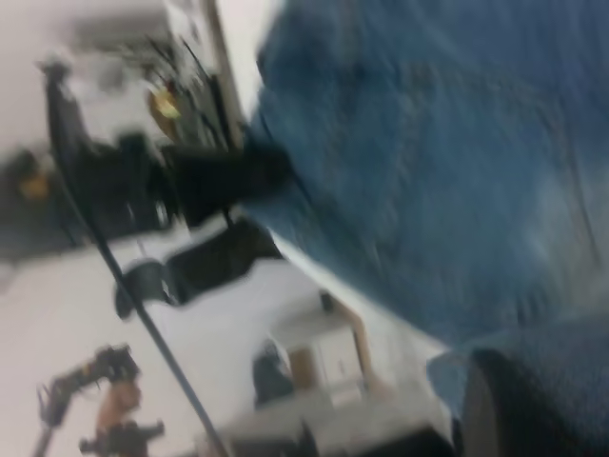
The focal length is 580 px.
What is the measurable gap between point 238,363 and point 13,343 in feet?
4.228

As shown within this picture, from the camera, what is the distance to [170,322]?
3.509 metres

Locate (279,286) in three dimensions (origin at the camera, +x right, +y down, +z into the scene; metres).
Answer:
(-0.128, 0.339, 3.715)

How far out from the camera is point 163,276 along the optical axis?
90.71 inches

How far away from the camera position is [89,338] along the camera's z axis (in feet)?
10.539

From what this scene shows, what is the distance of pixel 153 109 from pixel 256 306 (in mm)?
1359

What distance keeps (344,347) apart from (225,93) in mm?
2177

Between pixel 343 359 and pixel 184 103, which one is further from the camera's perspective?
pixel 343 359

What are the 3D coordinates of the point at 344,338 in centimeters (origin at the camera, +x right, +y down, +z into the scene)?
(27.5, 63.3, 348.7)

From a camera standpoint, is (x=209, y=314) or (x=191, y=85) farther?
(x=209, y=314)

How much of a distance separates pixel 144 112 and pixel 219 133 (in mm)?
2148

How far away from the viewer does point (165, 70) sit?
2.570 metres

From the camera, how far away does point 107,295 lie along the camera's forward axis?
330.9 cm

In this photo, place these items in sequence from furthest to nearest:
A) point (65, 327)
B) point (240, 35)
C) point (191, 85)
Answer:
1. point (65, 327)
2. point (191, 85)
3. point (240, 35)

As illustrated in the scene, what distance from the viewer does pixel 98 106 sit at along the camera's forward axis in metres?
3.604

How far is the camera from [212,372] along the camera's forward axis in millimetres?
3633

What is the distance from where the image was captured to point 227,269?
7.855 feet

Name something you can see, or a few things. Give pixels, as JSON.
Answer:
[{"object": "denim", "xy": [447, 161]}]
